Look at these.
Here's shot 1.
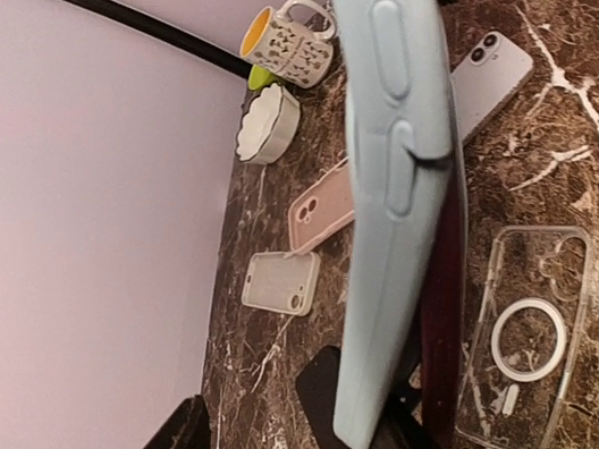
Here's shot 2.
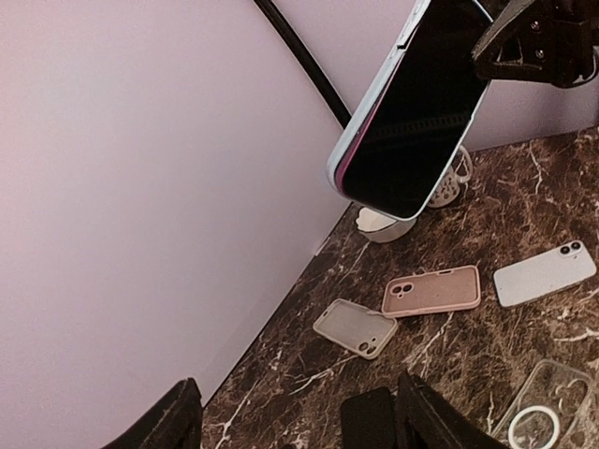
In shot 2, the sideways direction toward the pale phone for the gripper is right.
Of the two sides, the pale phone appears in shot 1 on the right.
